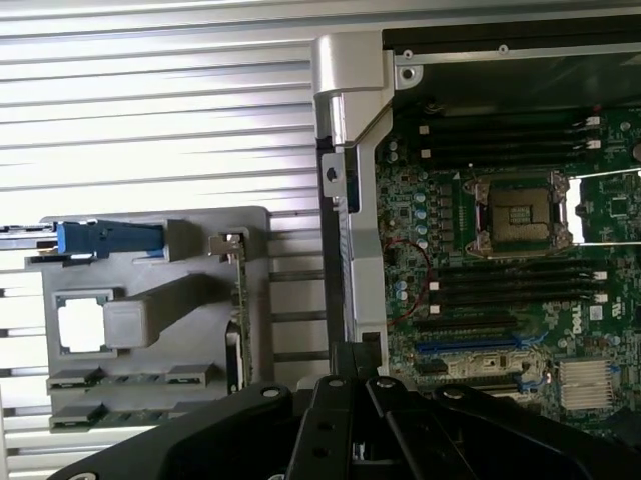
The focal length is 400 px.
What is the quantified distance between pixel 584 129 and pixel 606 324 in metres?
0.180

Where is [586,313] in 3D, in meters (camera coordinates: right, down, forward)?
(0.246, 0.064, 0.361)

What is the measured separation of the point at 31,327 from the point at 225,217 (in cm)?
22.2

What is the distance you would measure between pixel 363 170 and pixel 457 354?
0.737ft

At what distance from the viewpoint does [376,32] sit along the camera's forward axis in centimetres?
20.1

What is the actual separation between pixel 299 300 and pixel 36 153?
292 millimetres

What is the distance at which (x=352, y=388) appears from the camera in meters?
0.108

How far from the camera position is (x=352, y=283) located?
209mm

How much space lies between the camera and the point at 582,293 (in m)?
0.355

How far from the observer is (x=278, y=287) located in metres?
0.380

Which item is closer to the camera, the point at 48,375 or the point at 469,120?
the point at 469,120

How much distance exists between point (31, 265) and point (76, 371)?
110mm

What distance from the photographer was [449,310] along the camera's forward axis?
0.360 meters

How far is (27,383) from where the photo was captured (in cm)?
38.5

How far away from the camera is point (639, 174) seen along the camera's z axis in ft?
1.163

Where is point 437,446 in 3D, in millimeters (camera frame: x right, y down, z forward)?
(23, 40, 77)

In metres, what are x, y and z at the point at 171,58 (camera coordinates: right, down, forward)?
(-0.141, -0.177, 0.371)

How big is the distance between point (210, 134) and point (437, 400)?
336mm

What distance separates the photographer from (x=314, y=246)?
378 mm

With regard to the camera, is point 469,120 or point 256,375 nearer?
point 469,120

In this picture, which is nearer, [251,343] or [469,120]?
[469,120]
